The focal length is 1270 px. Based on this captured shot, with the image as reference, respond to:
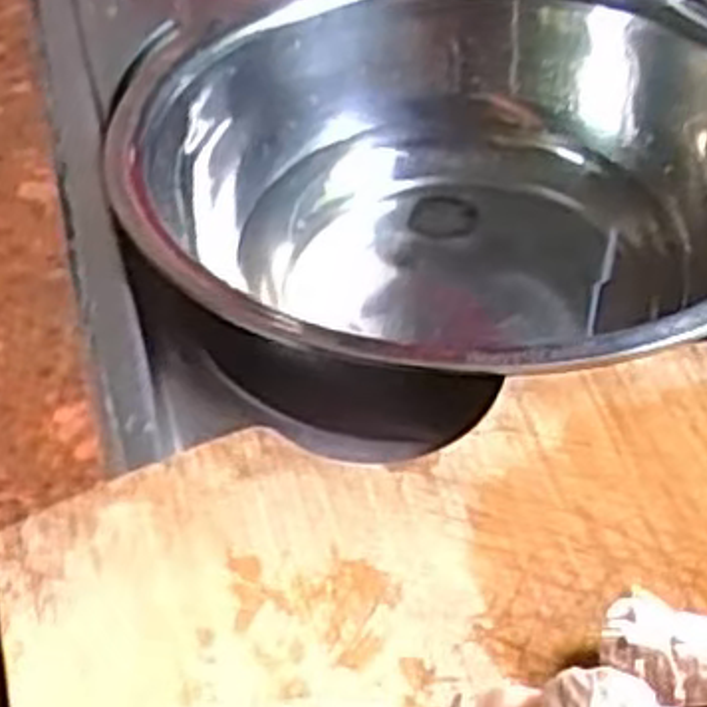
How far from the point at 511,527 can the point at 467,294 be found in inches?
10.08

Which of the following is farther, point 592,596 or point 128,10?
point 128,10

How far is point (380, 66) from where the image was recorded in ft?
2.361

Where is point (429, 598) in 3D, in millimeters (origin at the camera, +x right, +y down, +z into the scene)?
(25, 80, 419)

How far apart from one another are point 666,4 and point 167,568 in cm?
42.3

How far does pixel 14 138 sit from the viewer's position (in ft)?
1.998

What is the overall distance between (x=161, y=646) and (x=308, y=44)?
0.401 meters

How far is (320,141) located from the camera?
0.722 meters

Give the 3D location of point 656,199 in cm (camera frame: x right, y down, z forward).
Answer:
(15.9, -8.1, 66.3)

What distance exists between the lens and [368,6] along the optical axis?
0.712 meters

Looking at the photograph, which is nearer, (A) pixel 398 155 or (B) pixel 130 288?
(B) pixel 130 288

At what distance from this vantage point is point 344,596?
420 mm

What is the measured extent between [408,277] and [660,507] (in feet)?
0.884

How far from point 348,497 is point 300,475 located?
0.019 metres

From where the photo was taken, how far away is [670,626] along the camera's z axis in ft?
1.263

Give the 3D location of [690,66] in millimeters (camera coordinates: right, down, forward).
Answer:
(177, -151, 661)

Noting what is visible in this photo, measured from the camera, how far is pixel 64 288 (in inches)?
21.57

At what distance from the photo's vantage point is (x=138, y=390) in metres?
0.512

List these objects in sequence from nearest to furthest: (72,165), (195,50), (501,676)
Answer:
1. (501,676)
2. (72,165)
3. (195,50)

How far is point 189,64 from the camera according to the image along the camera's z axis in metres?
0.657

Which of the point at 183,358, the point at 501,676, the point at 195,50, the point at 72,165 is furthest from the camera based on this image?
the point at 195,50

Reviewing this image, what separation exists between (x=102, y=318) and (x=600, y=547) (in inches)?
9.13

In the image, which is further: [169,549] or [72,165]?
[72,165]
